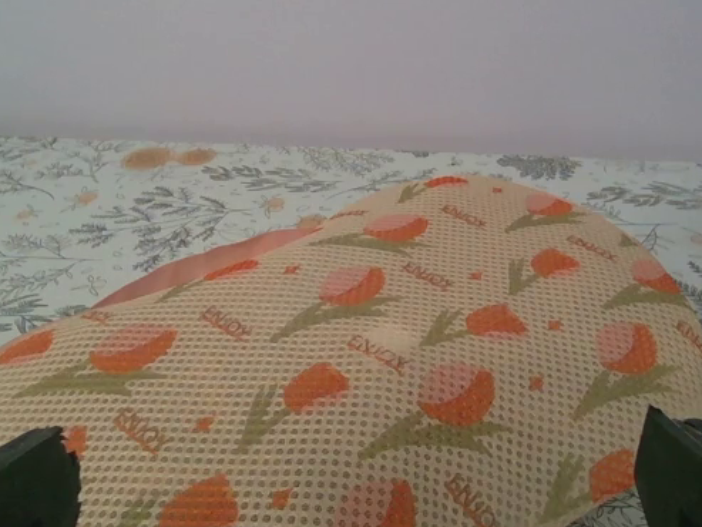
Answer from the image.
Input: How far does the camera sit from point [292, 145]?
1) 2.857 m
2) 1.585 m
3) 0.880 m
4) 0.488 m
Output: 4) 0.488 m
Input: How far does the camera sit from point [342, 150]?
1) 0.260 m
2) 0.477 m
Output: 2) 0.477 m
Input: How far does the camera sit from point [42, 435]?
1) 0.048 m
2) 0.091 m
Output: 2) 0.091 m
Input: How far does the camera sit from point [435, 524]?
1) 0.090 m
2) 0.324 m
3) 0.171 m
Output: 3) 0.171 m
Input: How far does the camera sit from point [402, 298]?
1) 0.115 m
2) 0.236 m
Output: 2) 0.236 m
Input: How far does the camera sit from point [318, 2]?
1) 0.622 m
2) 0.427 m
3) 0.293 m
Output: 2) 0.427 m
